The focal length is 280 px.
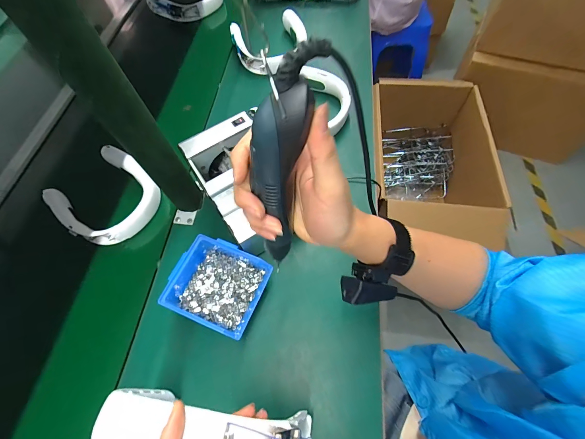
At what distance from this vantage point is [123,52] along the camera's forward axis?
3.861 feet

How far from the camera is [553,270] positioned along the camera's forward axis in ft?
0.945

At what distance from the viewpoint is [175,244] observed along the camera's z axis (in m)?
0.530

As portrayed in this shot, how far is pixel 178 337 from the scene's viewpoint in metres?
0.443

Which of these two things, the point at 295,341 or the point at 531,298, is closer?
the point at 531,298

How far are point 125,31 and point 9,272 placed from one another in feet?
3.453

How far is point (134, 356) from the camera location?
0.434 m

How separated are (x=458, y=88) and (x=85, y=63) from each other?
1506 mm

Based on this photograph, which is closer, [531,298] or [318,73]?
[531,298]

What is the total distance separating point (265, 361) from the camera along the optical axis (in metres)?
0.440

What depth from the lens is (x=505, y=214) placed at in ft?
3.375

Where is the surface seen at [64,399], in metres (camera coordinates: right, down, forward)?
(-0.383, 0.303, 0.470)

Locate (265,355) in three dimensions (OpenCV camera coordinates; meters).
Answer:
(-0.043, 0.216, 0.443)

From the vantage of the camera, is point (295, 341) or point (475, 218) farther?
point (475, 218)

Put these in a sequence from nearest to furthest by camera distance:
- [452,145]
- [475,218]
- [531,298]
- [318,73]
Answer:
[531,298], [318,73], [475,218], [452,145]

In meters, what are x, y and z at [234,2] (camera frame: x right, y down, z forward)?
(-0.204, -0.764, 0.987)

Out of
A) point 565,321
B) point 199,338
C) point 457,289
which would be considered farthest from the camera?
point 199,338

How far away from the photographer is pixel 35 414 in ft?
1.454

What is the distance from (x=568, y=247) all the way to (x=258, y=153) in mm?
1845

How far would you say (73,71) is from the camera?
30.3cm

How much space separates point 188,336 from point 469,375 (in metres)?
0.473

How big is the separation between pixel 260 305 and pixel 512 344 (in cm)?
33.6

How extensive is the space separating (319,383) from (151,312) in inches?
11.39
